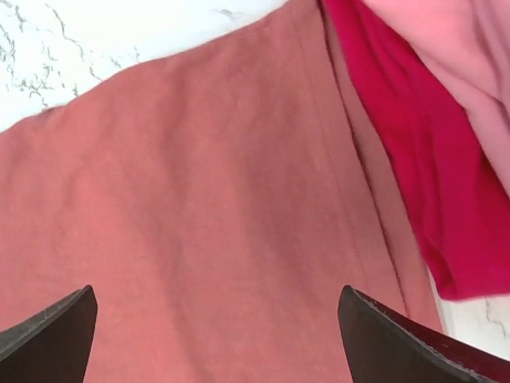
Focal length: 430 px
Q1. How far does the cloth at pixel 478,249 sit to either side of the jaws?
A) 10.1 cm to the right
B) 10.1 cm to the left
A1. A)

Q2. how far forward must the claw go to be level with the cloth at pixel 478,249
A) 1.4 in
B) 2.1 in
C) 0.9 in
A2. C)

